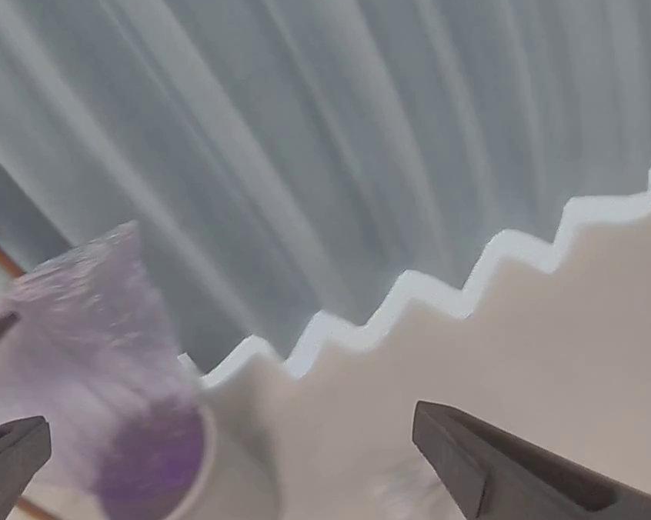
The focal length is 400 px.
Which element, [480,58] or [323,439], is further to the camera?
[323,439]

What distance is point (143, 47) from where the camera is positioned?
498 mm

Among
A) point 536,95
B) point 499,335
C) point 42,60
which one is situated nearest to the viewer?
point 42,60

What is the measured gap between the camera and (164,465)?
2.018 feet

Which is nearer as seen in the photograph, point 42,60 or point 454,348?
point 42,60

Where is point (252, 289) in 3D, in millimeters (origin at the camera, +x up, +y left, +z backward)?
(-57, 137, -740)

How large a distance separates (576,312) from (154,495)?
0.77 meters

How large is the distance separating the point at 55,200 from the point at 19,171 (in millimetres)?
82

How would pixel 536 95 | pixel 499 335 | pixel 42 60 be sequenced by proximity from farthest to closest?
pixel 499 335 > pixel 536 95 > pixel 42 60

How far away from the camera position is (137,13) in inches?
17.23

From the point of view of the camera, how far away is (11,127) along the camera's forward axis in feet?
1.65

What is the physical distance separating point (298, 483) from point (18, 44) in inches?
33.15

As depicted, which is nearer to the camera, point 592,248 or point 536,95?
point 536,95

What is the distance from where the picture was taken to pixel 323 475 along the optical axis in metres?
0.64

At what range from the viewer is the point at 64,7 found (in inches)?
16.86

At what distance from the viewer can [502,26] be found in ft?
1.61

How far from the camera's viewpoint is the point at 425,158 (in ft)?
1.94

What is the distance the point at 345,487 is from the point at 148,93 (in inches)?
27.88

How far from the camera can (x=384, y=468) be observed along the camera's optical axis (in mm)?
608

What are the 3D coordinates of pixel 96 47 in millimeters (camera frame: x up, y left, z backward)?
(323, 334, -481)

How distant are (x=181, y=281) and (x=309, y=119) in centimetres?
42.7

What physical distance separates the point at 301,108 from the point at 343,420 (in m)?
0.53

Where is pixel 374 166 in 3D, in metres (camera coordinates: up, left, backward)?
(0.149, -0.082, -0.642)
